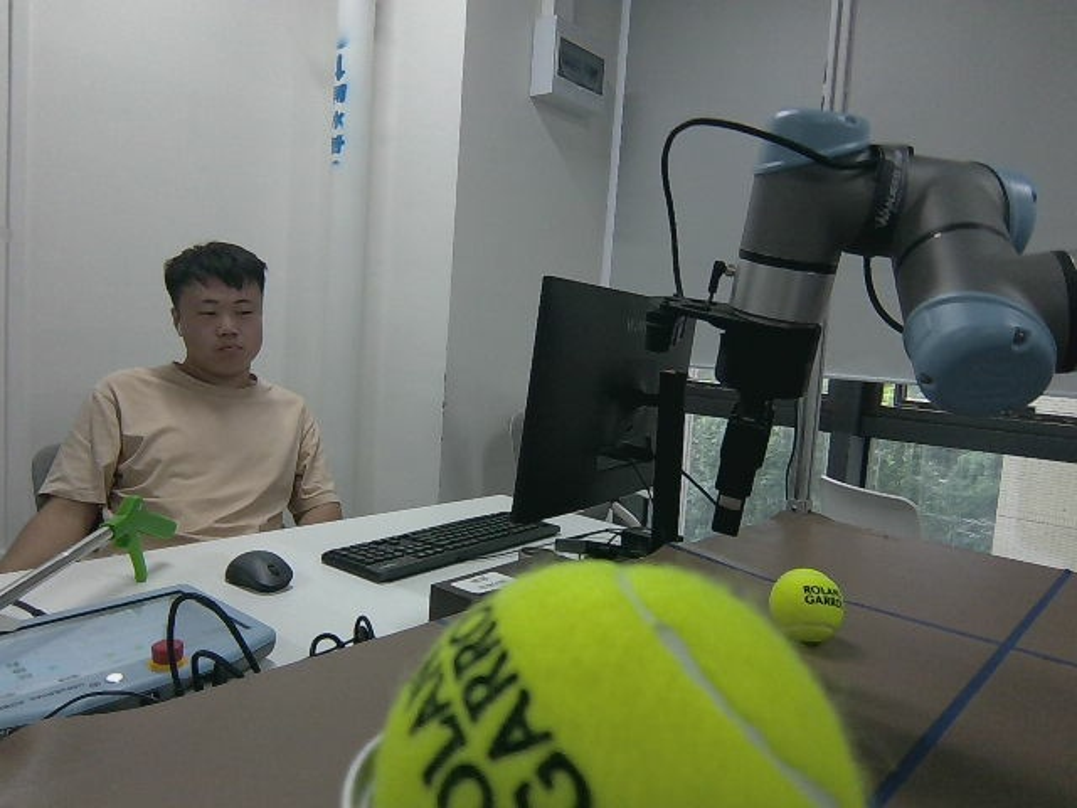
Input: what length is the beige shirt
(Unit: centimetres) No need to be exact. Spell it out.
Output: Fifty-three centimetres
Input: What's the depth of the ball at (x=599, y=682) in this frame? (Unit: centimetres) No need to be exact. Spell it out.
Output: Nine centimetres
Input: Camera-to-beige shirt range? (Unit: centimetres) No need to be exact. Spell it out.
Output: One hundred fifty-nine centimetres
